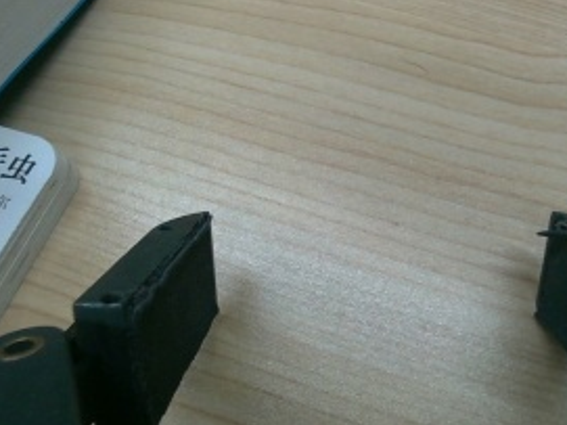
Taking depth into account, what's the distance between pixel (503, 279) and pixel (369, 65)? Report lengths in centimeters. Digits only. 7.1
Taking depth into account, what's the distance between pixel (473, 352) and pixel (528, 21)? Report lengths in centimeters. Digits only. 10.1
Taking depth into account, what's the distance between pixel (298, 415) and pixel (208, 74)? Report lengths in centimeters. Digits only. 9.8
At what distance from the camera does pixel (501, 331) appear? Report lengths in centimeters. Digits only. 9.6
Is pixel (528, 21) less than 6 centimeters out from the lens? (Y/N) N.
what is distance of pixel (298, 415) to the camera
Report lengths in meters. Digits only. 0.097
